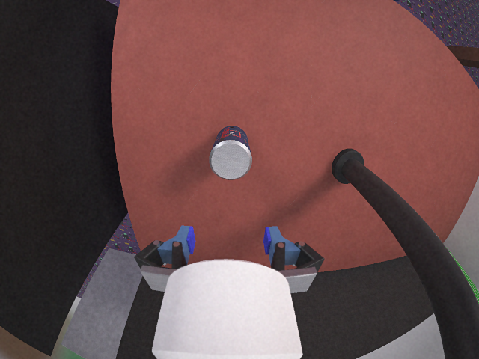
How far off is the can from the hand's fingertips? [centimetres]
Answer:
15.3
What distance along the pointing axis separates the jaws from point x=129, y=49? [centimetres]
Answer:
28.0
Determine, in the wrist camera frame, whether the TCP must shift up or down to point straight at point x=348, y=97.
Answer:
up
The distance from the gripper fingertips to point x=114, y=102 is what? [centimetres]
Answer:
40.0
How much more forward travel do the fingers need to be level with point x=348, y=97? [centimetres]
Answer:
27.5
If you want to line up with point x=129, y=49, is it a left or a right move?
Answer:
left
How much lateral travel brings the tool tip in line with point x=348, y=97? [centimetres] Use signs: + is right.
Answer:
+25.8
